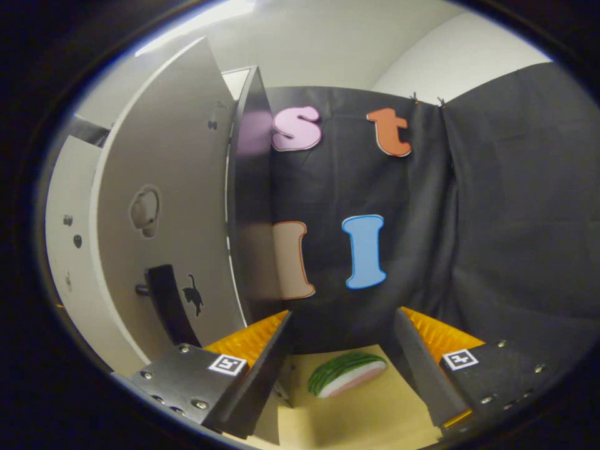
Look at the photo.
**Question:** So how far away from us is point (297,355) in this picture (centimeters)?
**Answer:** Around 71.5 centimeters.

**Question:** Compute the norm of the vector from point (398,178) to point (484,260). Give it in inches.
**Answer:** Approximately 20.9 inches.

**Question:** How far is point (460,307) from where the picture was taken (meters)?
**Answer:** 0.614 meters, roughly.

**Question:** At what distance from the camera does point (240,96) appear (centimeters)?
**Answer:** Somewhere near 35.0 centimeters.

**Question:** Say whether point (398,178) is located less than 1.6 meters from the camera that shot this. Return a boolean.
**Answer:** True

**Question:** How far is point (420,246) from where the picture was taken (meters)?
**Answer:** About 0.688 meters.

